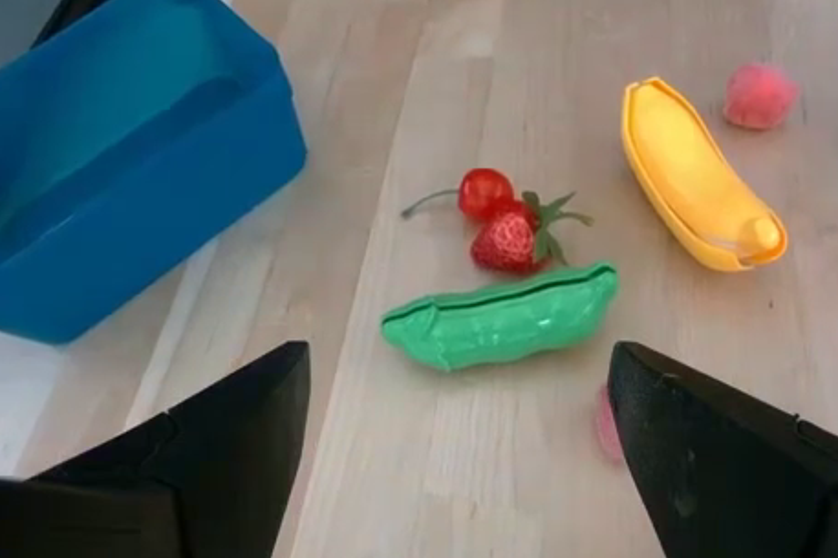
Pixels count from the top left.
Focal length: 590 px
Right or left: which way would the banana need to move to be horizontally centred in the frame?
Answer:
Left
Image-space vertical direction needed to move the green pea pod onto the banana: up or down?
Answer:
Up
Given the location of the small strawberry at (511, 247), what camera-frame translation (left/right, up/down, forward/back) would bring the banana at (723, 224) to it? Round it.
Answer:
7 cm left, 1 cm down, 3 cm forward
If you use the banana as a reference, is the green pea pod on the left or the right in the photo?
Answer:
Left
